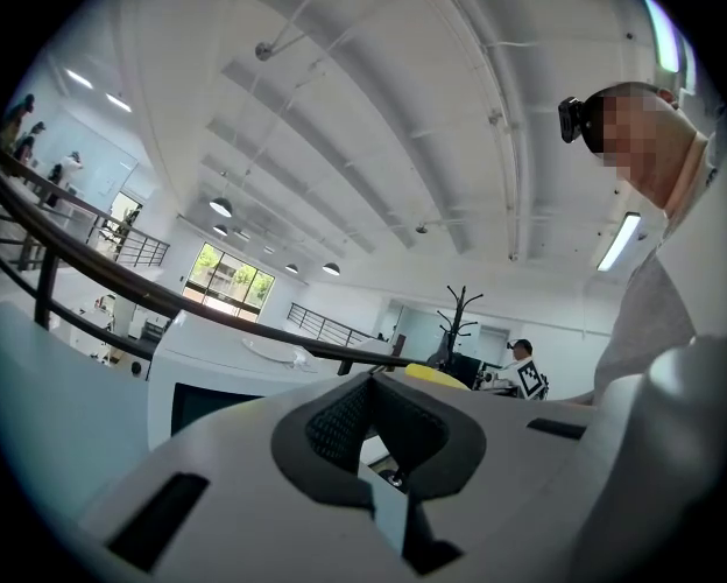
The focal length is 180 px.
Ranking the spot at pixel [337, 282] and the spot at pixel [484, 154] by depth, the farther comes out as the spot at pixel [337, 282].
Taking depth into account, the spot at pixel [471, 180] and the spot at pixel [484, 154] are 0.49 metres apart.
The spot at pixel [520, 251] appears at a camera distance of 2.60 metres.
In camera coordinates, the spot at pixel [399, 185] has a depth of 2.94 metres.
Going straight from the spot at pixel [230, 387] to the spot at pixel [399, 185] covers 3.55 metres.
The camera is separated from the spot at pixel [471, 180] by 2.13 metres.
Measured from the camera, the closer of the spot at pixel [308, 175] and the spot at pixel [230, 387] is the spot at pixel [230, 387].
